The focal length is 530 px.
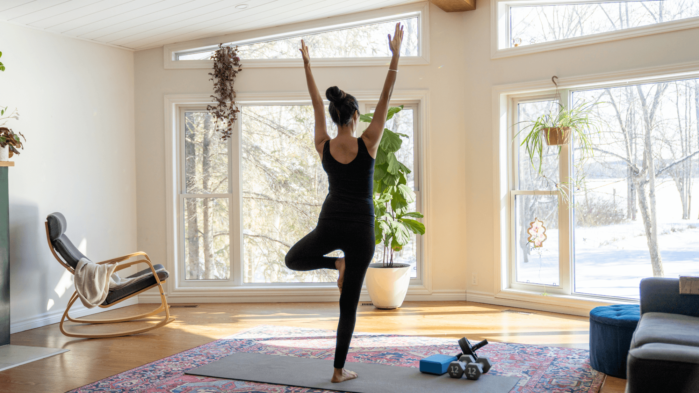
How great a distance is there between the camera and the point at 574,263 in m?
4.65

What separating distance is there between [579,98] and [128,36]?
4.11 metres

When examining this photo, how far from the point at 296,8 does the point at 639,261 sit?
3.66m

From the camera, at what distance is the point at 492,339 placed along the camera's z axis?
3717 mm

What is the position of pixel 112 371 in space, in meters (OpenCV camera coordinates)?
(-1.39, 1.02, 3.08)

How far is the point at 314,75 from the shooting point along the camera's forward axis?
5.27 meters

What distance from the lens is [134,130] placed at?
5.33 m

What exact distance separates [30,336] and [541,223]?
4307 mm

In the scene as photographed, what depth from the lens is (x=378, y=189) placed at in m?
4.82

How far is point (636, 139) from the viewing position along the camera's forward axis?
4363 millimetres

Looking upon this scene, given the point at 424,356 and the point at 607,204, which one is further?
the point at 607,204

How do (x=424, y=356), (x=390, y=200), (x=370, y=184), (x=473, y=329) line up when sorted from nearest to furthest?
(x=370, y=184)
(x=424, y=356)
(x=473, y=329)
(x=390, y=200)

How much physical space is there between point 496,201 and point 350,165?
2789mm

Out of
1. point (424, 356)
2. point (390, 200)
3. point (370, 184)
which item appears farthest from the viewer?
point (390, 200)

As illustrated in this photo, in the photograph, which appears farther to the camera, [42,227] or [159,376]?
[42,227]

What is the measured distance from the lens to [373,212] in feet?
8.47

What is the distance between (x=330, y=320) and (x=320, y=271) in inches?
39.5

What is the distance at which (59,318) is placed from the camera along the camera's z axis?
4508 mm

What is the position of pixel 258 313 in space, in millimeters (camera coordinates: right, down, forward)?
(-806, 1039, 4676)

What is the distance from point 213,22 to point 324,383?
3.46 meters

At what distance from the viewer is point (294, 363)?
10.3 feet

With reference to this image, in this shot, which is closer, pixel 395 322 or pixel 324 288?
pixel 395 322

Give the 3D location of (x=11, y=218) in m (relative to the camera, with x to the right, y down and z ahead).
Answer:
(-2.64, 0.17, 4.14)
